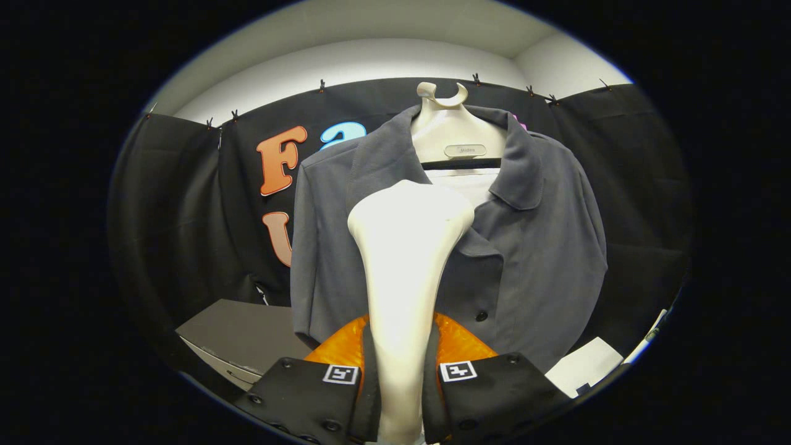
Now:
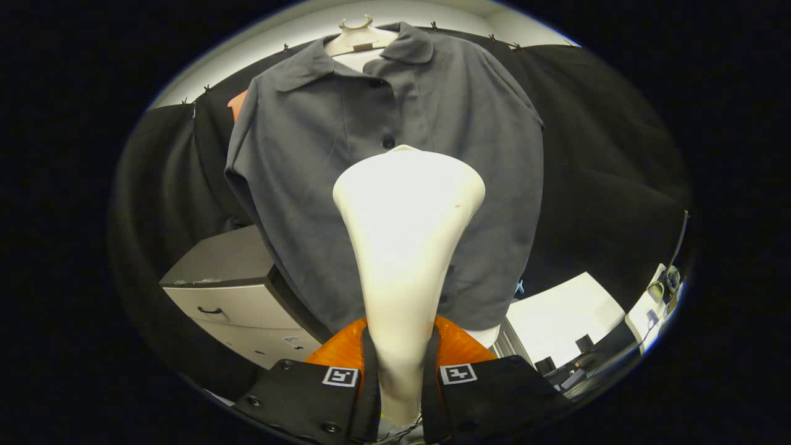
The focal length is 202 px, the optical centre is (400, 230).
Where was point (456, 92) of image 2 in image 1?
[555, 247]
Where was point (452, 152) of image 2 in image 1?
[535, 310]
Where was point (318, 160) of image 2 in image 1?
hidden
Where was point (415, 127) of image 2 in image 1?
[513, 291]
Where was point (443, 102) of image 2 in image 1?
[542, 261]
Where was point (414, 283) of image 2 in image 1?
moved
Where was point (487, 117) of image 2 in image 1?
[570, 271]
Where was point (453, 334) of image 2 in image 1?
on the gripper
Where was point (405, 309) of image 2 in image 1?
moved
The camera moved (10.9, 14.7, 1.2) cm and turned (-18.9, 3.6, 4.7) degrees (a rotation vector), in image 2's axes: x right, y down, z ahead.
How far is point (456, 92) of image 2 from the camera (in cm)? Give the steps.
Match in image 1: (555, 247)
Lens distortion: too large to triangulate
Depth by eye ≈ 19.6 cm
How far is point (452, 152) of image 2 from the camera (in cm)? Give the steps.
Match in image 1: (535, 310)
Lens distortion: too large to triangulate
Depth by eye ≈ 23.5 cm
